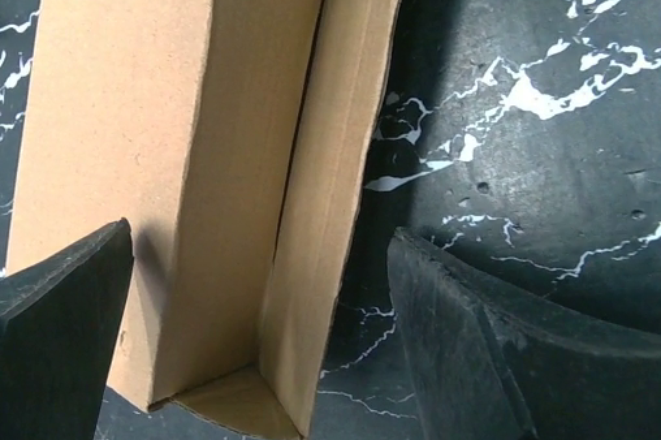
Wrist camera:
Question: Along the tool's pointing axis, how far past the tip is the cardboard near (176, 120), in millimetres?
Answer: Still 22 millimetres.

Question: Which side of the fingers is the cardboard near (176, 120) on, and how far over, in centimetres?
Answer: Looks like 2.3 centimetres to the left.

